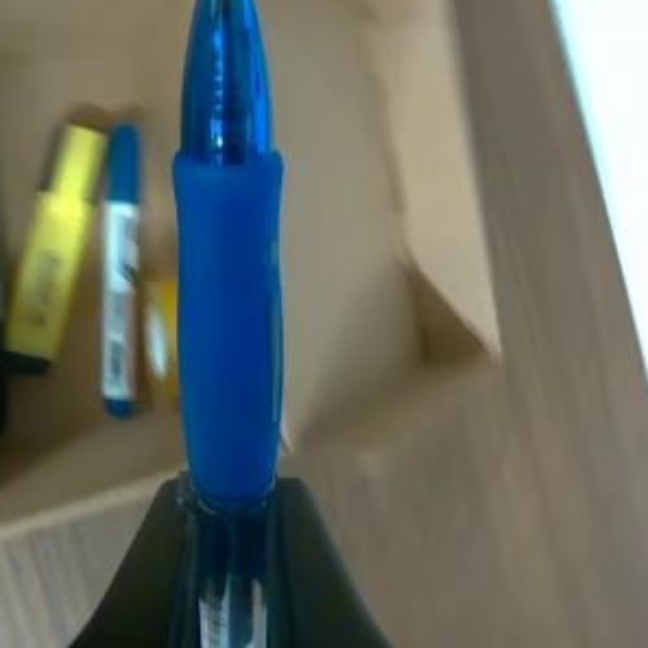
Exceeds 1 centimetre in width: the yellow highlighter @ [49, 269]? Yes.
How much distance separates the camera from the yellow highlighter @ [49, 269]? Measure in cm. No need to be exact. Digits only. 33
